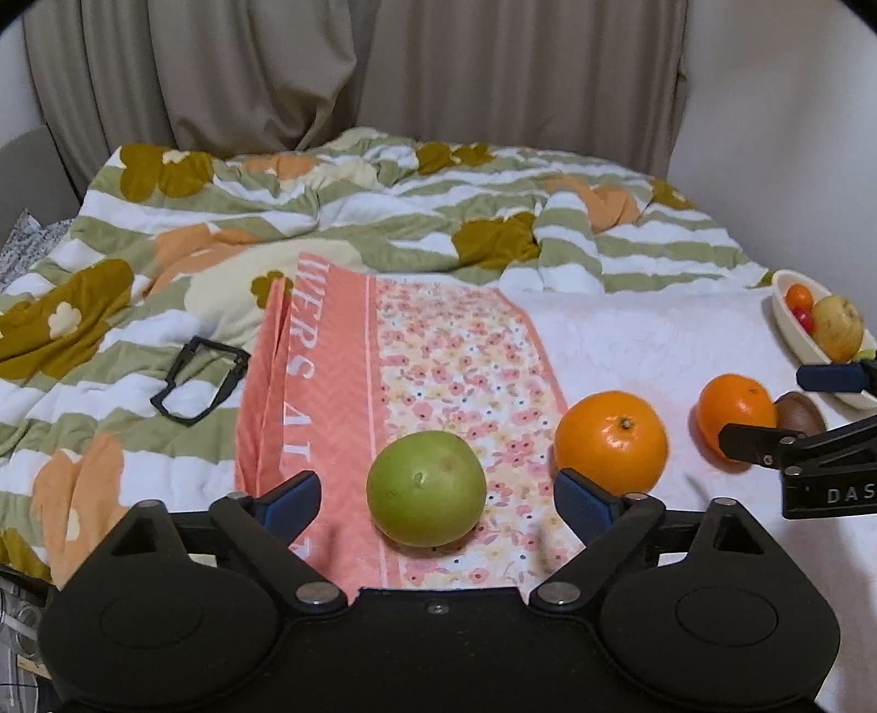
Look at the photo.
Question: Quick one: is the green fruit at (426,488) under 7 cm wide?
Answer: Yes

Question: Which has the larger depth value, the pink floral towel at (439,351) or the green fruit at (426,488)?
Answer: The pink floral towel

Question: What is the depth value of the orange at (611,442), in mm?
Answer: Roughly 172 mm

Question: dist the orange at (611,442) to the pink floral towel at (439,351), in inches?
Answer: Roughly 5.0 in

